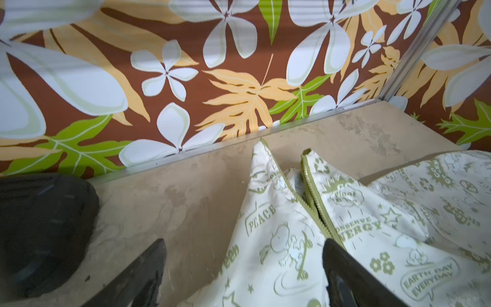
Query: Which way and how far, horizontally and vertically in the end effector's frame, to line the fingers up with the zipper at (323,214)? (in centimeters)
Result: right by 11.1 centimeters, then down by 9.5 centimeters
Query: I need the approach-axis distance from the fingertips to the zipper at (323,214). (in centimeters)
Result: 11.6 centimeters
